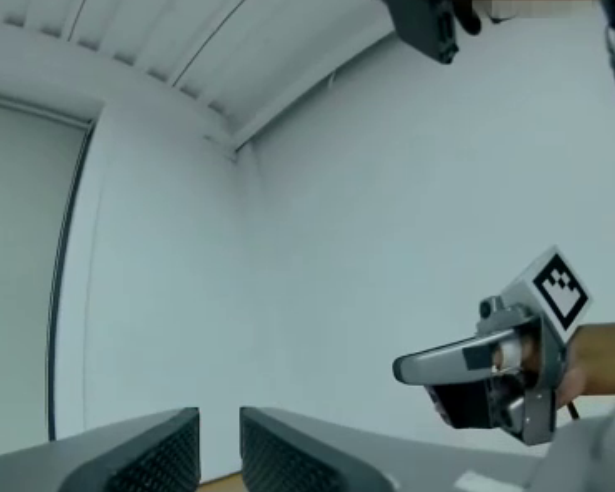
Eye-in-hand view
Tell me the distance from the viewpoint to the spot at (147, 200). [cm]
105.6cm, roughly.

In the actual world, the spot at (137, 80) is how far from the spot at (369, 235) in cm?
About 167.5cm, straight-line.

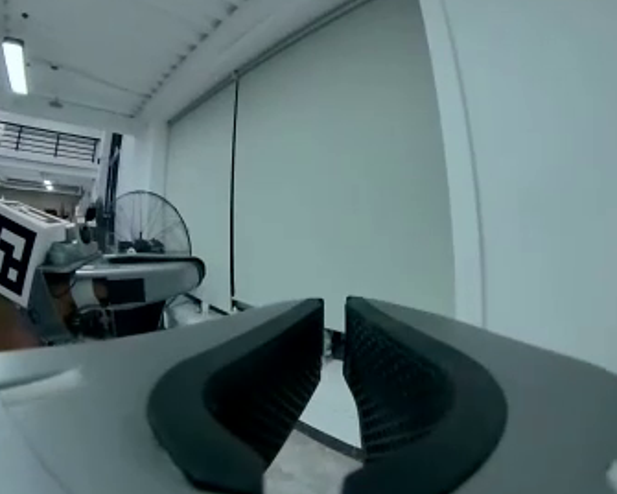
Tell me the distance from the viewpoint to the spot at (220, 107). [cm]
233.2cm, roughly.

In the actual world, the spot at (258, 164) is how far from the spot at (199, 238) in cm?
About 117.6cm, straight-line.

